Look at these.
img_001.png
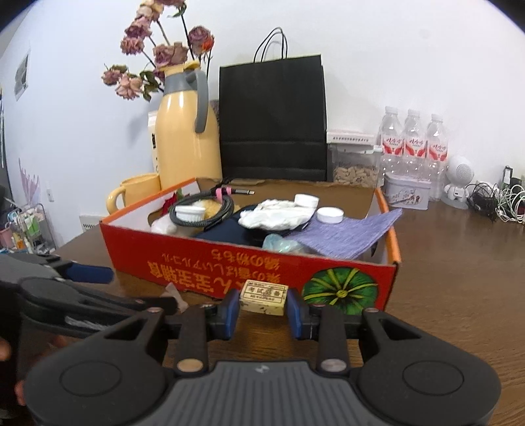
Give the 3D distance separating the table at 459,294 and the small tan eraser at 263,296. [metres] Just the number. 0.235
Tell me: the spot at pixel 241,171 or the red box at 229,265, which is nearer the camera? red box at 229,265
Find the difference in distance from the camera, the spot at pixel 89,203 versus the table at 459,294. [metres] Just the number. 0.786
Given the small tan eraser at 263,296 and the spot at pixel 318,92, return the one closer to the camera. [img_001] small tan eraser at 263,296
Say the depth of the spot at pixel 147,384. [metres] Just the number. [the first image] 0.045
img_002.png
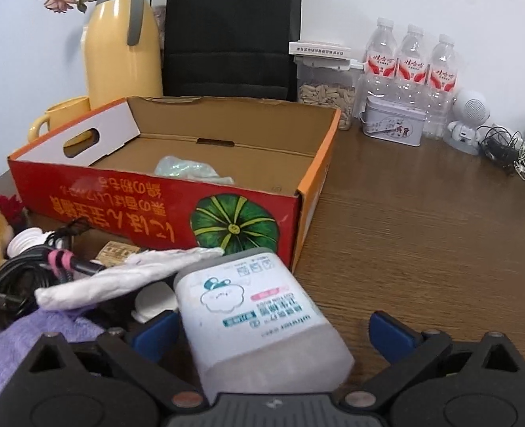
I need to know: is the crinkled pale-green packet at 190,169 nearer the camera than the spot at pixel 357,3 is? yes
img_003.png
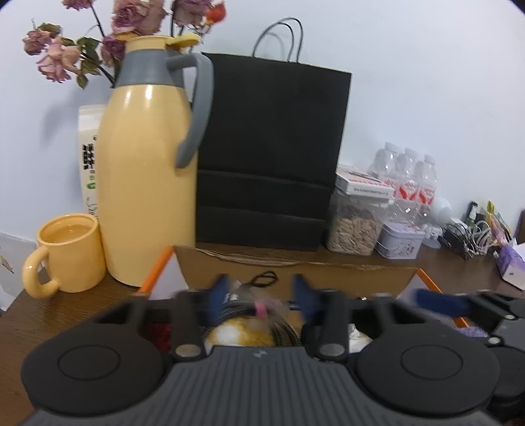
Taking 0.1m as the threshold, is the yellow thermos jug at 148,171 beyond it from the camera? yes
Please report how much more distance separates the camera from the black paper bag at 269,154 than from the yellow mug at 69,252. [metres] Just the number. 0.166
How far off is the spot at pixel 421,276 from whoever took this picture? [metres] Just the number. 0.275
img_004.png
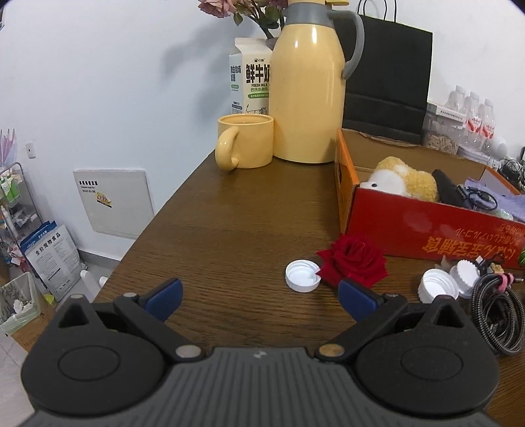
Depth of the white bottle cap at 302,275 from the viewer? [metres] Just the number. 0.200
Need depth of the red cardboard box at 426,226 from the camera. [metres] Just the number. 0.195
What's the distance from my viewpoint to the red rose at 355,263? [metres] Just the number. 0.178
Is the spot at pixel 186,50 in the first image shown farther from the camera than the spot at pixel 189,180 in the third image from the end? yes
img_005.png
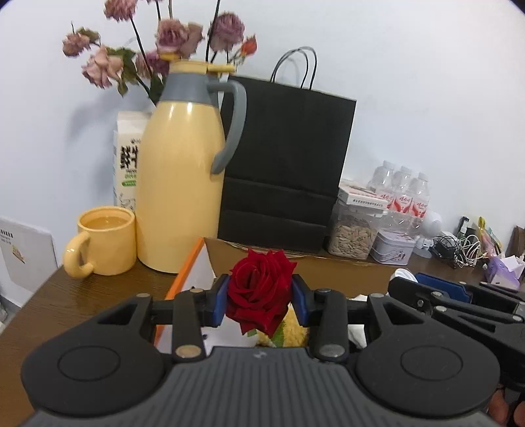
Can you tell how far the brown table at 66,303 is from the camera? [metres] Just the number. 0.233
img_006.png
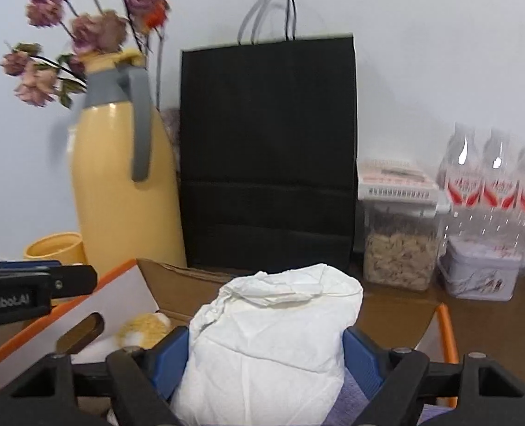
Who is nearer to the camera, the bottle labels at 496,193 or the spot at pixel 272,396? spot at pixel 272,396
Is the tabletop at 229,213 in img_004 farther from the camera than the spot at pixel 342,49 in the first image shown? no
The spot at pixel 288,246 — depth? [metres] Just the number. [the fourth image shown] 0.243
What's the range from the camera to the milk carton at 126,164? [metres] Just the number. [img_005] 0.376
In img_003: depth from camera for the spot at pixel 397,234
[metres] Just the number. 0.438
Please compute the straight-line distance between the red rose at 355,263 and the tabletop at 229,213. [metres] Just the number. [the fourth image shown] 0.164
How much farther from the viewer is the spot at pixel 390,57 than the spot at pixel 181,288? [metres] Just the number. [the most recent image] 0.107
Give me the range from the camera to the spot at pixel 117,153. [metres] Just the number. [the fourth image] 0.768
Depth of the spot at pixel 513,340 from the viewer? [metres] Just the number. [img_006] 0.300
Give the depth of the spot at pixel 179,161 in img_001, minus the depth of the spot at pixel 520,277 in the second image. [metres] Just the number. 0.249
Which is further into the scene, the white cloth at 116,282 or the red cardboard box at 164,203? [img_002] red cardboard box
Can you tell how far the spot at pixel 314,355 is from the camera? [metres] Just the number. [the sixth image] 0.124
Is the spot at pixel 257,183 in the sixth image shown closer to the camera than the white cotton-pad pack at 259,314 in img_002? no
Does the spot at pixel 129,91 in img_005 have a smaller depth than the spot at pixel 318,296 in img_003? no
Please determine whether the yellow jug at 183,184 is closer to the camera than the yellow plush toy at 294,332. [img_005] no
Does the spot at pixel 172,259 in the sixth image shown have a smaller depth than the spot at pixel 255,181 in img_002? no
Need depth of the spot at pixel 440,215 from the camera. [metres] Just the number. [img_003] 0.514
